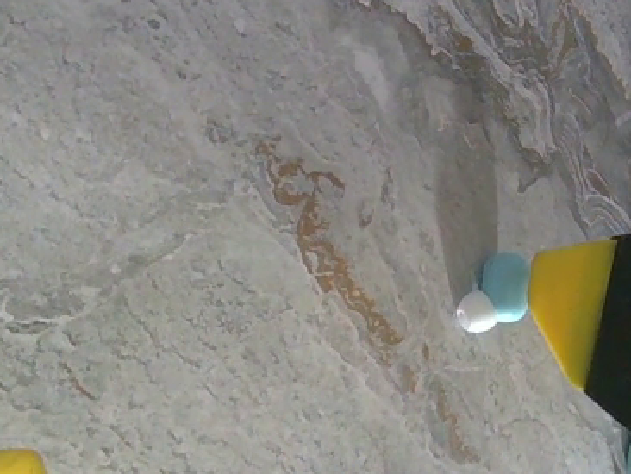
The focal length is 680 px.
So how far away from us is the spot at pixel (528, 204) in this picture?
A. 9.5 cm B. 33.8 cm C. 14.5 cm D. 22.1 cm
D
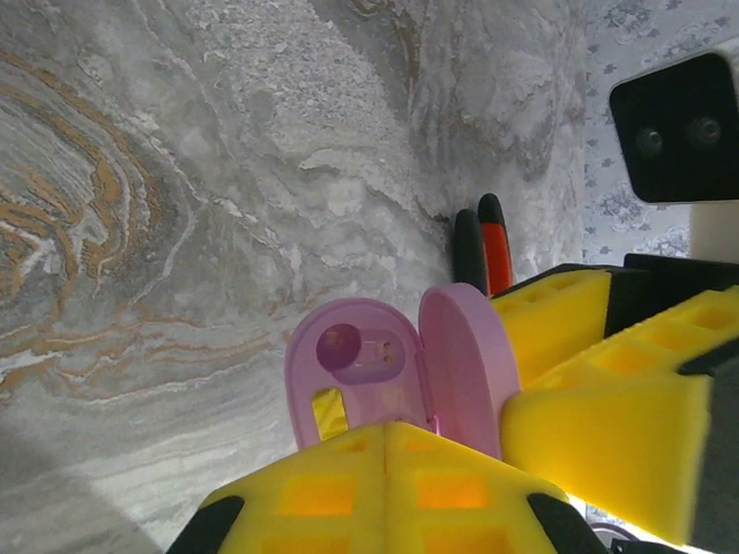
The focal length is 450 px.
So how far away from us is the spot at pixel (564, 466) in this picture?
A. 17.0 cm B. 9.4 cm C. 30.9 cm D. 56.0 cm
B
